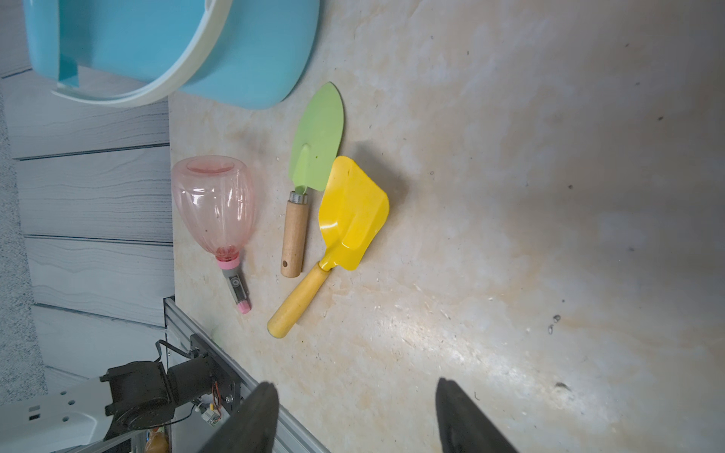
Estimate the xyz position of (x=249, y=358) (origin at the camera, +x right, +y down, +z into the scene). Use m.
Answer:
(-0.162, 0.164, 0.381)

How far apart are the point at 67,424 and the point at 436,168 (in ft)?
1.630

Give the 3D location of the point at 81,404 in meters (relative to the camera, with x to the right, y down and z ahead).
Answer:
(-0.354, 0.194, 0.324)

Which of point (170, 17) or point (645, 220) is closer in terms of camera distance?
point (645, 220)

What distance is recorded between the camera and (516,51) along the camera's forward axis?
14.6 cm

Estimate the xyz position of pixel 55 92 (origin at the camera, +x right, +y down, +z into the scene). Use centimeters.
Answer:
(-22.0, -10.1, 18.5)

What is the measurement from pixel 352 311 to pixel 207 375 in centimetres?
34.2

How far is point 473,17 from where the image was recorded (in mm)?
159

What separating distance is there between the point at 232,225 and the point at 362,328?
19.4cm

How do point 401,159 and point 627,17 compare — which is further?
point 401,159

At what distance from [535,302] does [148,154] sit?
713 millimetres

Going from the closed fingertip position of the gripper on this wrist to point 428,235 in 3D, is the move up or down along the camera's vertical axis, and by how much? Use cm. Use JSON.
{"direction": "up", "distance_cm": 5.4}

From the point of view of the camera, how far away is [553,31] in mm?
135

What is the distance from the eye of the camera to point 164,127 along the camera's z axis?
561 mm

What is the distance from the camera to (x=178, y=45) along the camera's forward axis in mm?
176

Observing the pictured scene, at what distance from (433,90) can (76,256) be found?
27.98 inches

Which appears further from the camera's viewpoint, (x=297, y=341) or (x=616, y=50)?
(x=297, y=341)

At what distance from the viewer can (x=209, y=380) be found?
42.7 centimetres

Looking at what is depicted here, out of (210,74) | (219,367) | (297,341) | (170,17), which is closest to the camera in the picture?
(170,17)

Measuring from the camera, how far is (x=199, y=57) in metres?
0.175

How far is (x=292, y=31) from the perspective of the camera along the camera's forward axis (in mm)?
215

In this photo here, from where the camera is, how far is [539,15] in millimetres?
138

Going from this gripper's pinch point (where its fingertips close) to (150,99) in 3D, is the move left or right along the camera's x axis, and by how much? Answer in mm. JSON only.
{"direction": "left", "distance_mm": 151}

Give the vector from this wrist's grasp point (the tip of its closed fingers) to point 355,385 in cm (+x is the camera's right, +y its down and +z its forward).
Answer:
(-0.2, 8.0, 15.1)

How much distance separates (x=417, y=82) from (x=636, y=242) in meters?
0.154

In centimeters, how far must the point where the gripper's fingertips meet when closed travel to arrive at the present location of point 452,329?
11.0

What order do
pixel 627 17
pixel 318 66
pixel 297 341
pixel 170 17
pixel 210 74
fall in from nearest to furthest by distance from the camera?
pixel 627 17
pixel 170 17
pixel 210 74
pixel 318 66
pixel 297 341
